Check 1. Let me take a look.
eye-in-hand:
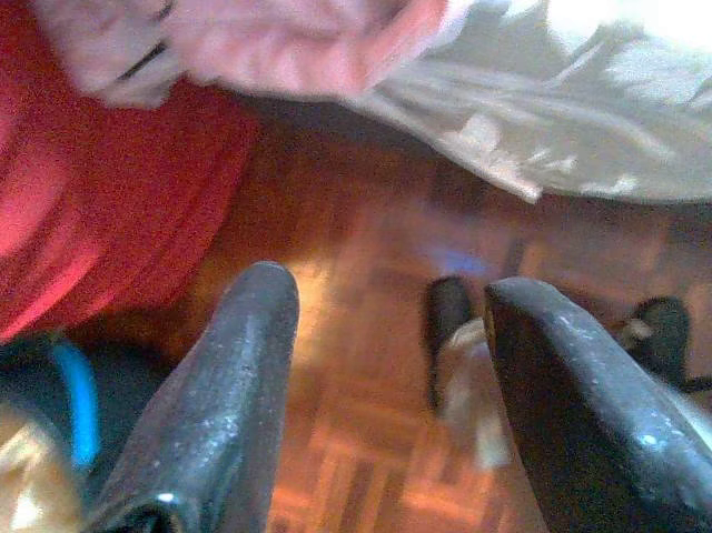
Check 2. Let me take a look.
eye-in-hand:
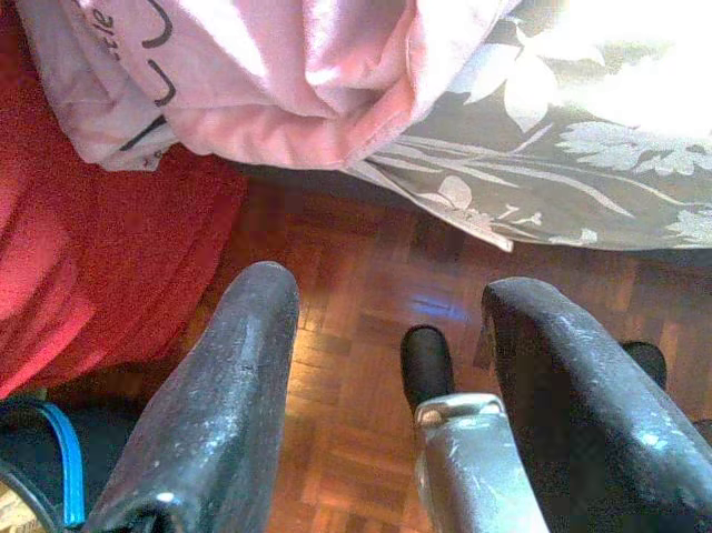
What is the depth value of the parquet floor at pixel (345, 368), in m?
Its depth is about 0.662 m.
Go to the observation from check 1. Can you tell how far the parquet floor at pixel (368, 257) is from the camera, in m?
0.635 m from the camera.
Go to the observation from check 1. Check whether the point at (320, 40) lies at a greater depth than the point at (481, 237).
no
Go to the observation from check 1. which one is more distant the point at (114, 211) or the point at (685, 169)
The point at (114, 211) is more distant.
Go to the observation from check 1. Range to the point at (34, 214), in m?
0.331 m from the camera.
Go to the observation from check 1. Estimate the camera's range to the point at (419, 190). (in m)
Maybe 0.622 m.
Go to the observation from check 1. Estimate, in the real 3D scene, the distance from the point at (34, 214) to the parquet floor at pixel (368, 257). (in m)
They're about 0.398 m apart.
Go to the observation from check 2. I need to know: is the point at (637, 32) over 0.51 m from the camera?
no
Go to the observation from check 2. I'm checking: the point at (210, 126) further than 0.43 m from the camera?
no
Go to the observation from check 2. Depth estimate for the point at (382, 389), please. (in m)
Depth: 0.656 m.
